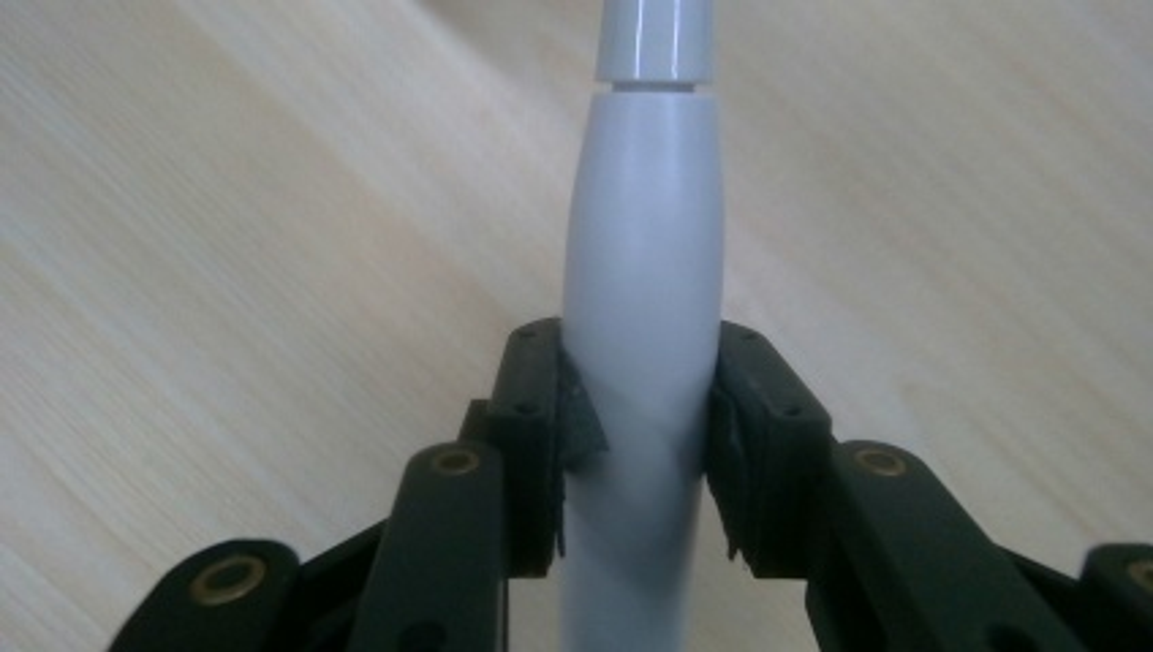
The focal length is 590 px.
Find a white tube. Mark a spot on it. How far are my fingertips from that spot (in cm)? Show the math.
Where the fingertips would meet: at (621, 371), depth ≈ 11.2 cm
White tube: at (645, 224), depth ≈ 8.1 cm
Ahead = object depth − fingertip depth = 8.1 − 11.2 = -3.1 cm
Right of the fingertips ≈ 0.1 cm
Down from the fingertips ≈ -2.2 cm
Total distance = √(ahead² + right² + down²) = √((-3.1)² + 0.1² + (-2.2)²) = 3.8 cm
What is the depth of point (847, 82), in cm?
18.4
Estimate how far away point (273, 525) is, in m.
0.175
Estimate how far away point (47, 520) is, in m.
0.174
